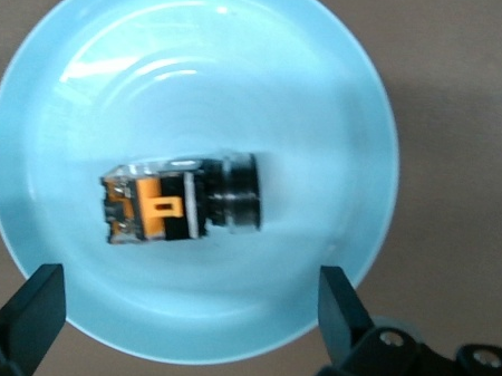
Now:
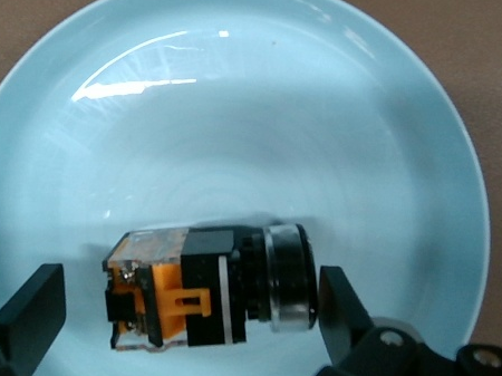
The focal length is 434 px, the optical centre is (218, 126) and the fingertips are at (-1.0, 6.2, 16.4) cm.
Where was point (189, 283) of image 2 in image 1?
[164, 193]
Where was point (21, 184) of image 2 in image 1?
[37, 127]
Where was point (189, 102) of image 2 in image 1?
[170, 64]
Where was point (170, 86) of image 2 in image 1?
[154, 50]
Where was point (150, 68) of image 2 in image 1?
[137, 35]
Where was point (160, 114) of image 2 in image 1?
[146, 73]
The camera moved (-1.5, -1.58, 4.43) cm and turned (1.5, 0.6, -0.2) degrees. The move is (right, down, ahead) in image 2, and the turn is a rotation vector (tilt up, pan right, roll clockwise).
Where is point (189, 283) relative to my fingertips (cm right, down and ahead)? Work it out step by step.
Match in image 1: (164, 193)
Lens distortion: small
Corrected for the turn = (164, 193) rotated by (-1.5, -0.6, 0.2) degrees = (159, 205)
Shift in y = 205 − 283 = -78 px
Pixels from centre = 205 − 126 = 79 px
Depth = (focal length × move down − pixels from centre × move ahead) / shift = (434 × (-1.58) − 79 × 4.43) / (-78) = (-685.72 − 349.97) / (-78) = -1035.69 / (-78) = 13.3 cm
Right of the camera = (x − centre x) × depth / focal length = (189 − 218) × 13.3 / 434 = -0.9 cm
Down from the camera = (y − centre y) × depth / focal length = (283 − 126) × 13.3 / 434 = 4.8 cm
Offset = (right, down, depth) − fingertips = (-0.9, 4.8, 13.3) − (-1.0, 6.2, 16.4) = (0.1, -1.4, -3.1) cm
Would closing now pinch that exact spot? maybe
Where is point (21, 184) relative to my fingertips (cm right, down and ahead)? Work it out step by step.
Match in image 1: (37, 127)
Lens distortion: small
Corrected for the turn = (37, 127) rotated by (-1.5, -0.6, 0.2) degrees = (32, 138)
Shift in y = 138 − 184 = -46 px
Pixels from centre = 138 − 126 = 12 px
Depth = (focal length × move down − pixels from centre × move ahead) / shift = (434 × (-1.58) − 12 × 4.43) / (-46) = (-685.72 − 53.16) / (-46) = -738.88 / (-46) = 16.1 cm
Right of the camera = (x − centre x) × depth / focal length = (21 − 218) × 16.1 / 434 = -7.3 cm
Down from the camera = (y − centre y) × depth / focal length = (184 − 126) × 16.1 / 434 = 2.2 cm
Offset = (right, down, depth) − fingertips = (-7.3, 2.2, 16.1) − (-1.0, 6.2, 16.4) = (-6.3, -4.0, -0.3) cm
Would closing now pinch that exact spot? no
